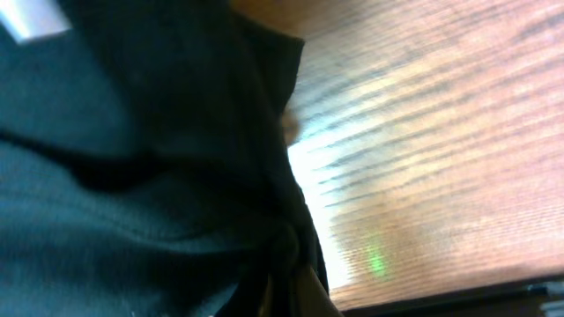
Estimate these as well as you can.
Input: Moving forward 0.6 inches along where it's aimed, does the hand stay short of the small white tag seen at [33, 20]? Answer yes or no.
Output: yes
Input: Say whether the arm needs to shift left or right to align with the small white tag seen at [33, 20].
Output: Left, no doubt.
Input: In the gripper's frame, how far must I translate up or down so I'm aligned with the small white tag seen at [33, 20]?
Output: Go 2.9 inches up.
